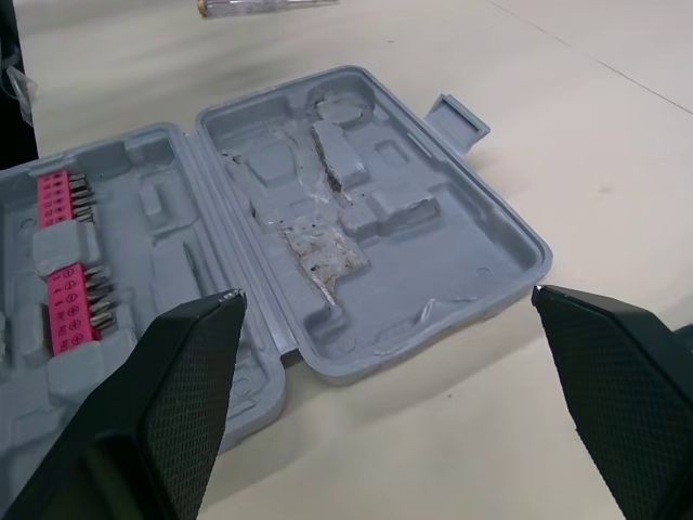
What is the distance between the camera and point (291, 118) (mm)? Estimated at 283mm.
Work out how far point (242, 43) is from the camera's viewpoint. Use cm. 37.0cm.
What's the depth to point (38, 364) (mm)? That's 175mm.
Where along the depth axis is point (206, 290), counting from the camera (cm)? It's about 19.1cm away.
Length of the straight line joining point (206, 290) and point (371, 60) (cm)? Looks like 24.8cm.
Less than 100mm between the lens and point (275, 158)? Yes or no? no
